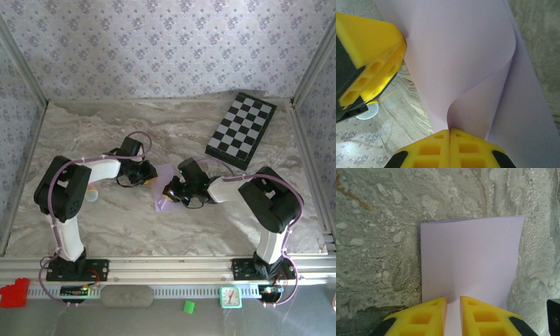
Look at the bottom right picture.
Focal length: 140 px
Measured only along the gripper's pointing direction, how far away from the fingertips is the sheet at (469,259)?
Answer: 0.012 meters forward.
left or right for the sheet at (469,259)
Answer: The sheet at (469,259)? right.
